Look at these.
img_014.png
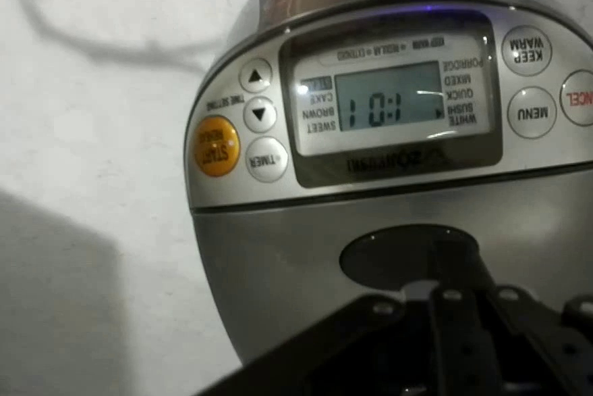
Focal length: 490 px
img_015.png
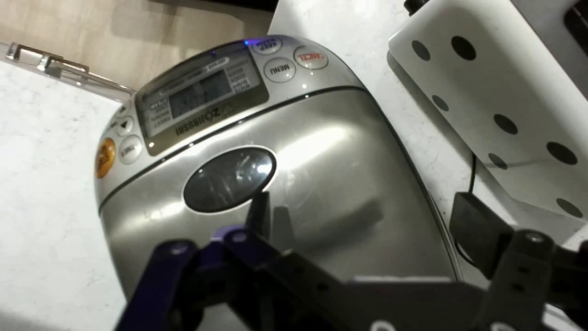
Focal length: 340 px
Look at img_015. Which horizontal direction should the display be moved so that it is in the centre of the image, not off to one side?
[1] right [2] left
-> 1
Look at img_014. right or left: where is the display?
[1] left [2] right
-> 2
